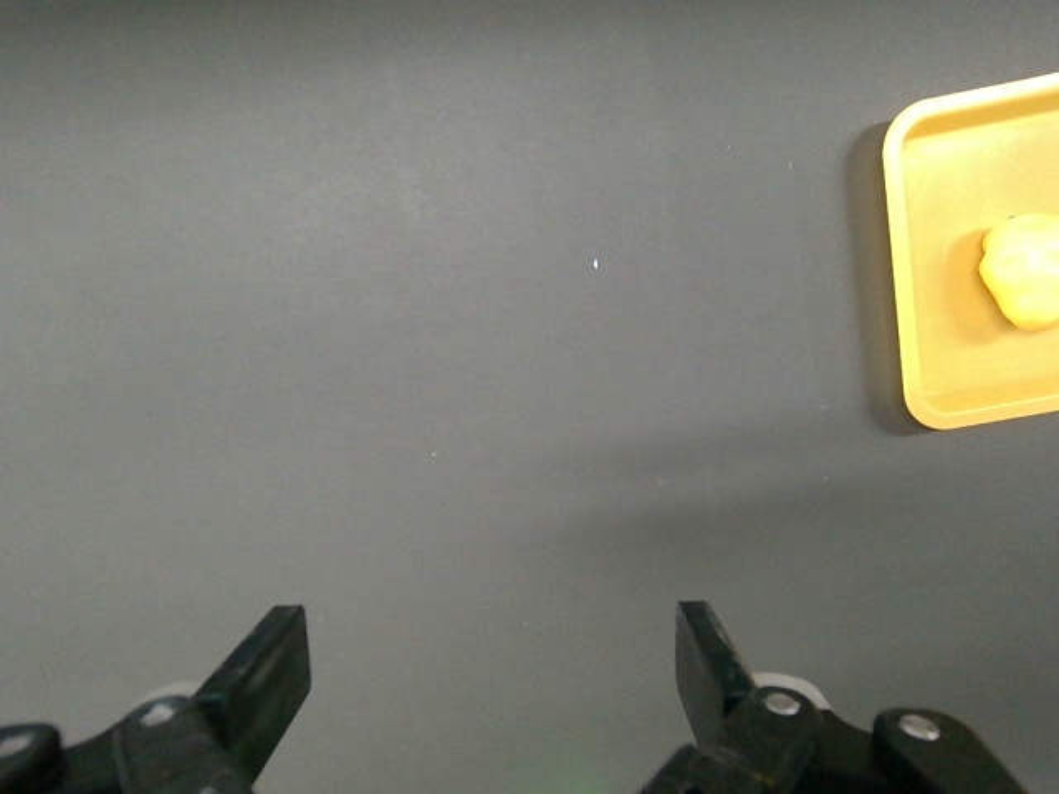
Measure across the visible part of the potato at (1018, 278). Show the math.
True span ≈ 8.7 cm
Opposite edges: (1018, 215), (1018, 328)
Apparent span = 328 - 215 = 113 px
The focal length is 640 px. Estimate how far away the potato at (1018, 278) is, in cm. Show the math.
Depth = focal length × true span / apparent span = 640 × 8.7 / 113 = 49.3 cm
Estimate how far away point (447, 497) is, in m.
0.58
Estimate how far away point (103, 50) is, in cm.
52.1
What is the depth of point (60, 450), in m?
0.58
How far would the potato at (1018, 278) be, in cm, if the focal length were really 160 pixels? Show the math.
Depth = focal length × true span / apparent span = 160 × 8.7 / 113 = 12.3 cm
